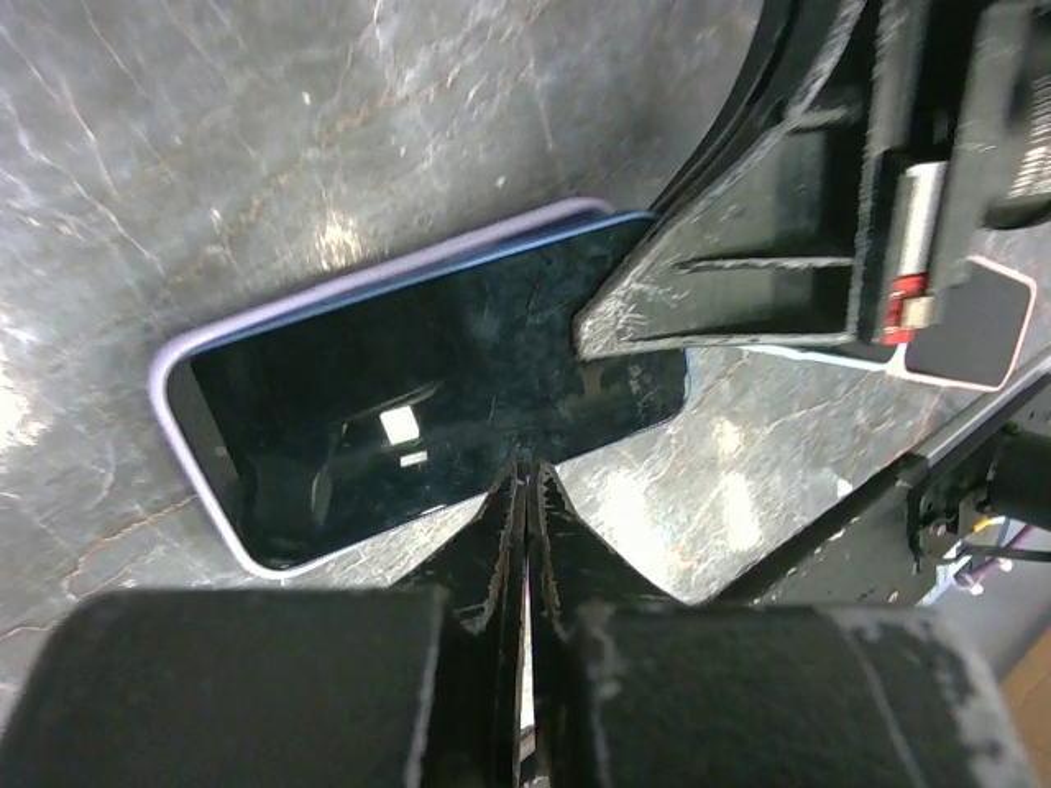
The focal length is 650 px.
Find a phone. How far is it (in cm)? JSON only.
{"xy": [330, 419], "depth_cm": 18.1}
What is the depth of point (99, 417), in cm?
16.2
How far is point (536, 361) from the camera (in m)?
0.197
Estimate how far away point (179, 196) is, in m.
0.161
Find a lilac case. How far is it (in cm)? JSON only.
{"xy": [381, 278], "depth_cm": 19.1}
